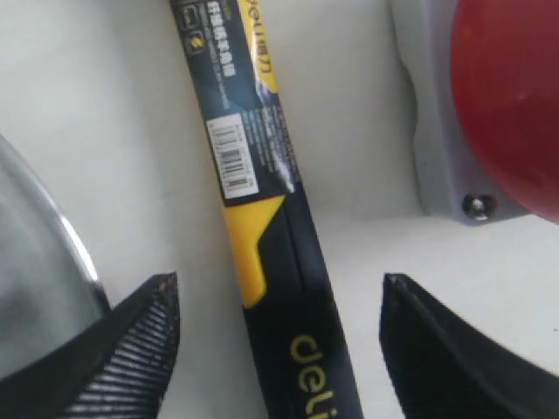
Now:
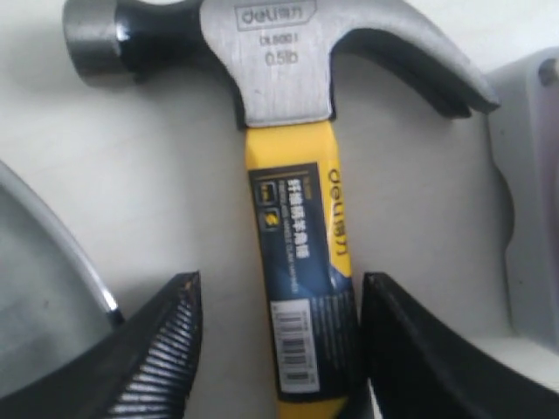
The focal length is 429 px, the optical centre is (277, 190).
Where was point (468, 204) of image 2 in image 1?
[379, 100]
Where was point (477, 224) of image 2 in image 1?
[388, 118]
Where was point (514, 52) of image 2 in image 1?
out of view
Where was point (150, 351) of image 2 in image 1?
on the gripper
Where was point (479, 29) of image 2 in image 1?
out of view
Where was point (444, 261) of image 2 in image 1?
[359, 153]
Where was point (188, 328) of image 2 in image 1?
on the gripper
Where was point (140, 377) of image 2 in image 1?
on the gripper
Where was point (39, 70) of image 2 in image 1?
out of view
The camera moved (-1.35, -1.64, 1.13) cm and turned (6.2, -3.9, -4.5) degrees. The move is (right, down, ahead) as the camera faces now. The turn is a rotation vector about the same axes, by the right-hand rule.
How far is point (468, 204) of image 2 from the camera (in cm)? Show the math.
Same point in image 1: (379, 100)
Lens distortion: small
Corrected for the turn = (379, 100) rotated by (-6.2, 3.9, 4.5) degrees = (414, 156)
Parallax in x = 414 - 468 = -54 px
Pixels from centre = 414 - 277 = 137 px
Depth = (focal length * move right - pixels from centre * move ahead) / parallax = (429 * (-1.35) - 137 * 1.13) / (-54) = (-579.15 - 154.81) / (-54) = -733.96 / (-54) = 13.6 cm
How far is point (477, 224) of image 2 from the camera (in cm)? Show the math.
Same point in image 1: (388, 118)
Lens distortion: small
Corrected for the turn = (388, 118) rotated by (-6.2, 3.9, 4.5) degrees = (422, 174)
Parallax in x = 422 - 477 = -55 px
Pixels from centre = 422 - 277 = 145 px
Depth = (focal length * move right - pixels from centre * move ahead) / parallax = (429 * (-1.35) - 145 * 1.13) / (-55) = (-579.15 - 163.85) / (-55) = -743 / (-55) = 13.5 cm
